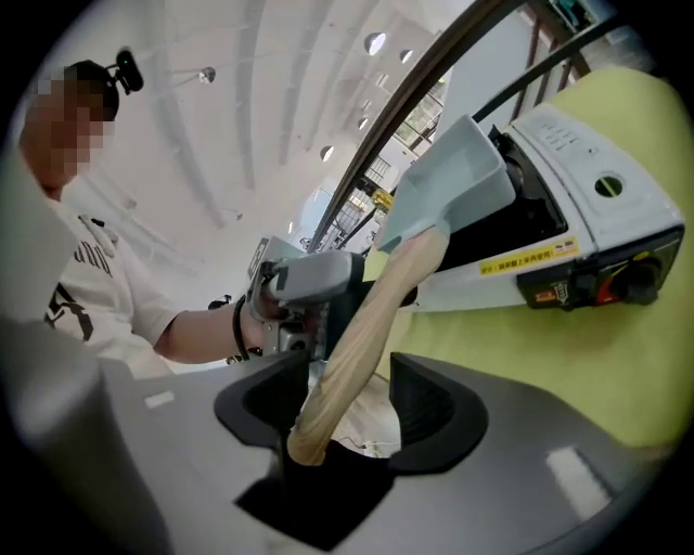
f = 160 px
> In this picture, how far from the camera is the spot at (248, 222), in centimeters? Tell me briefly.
The estimated depth of the spot at (248, 222) from the camera is 418.5 cm.
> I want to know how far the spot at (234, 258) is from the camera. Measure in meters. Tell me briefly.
The spot at (234, 258) is at a depth of 3.986 m.
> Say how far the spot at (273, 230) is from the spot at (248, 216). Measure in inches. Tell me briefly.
The Euclidean distance from the spot at (273, 230) to the spot at (248, 216) measures 34.3 in.
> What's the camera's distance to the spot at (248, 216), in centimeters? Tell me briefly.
In camera coordinates, the spot at (248, 216) has a depth of 415.8 cm.
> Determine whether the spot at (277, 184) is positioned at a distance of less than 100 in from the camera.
no
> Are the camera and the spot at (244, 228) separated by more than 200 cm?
yes
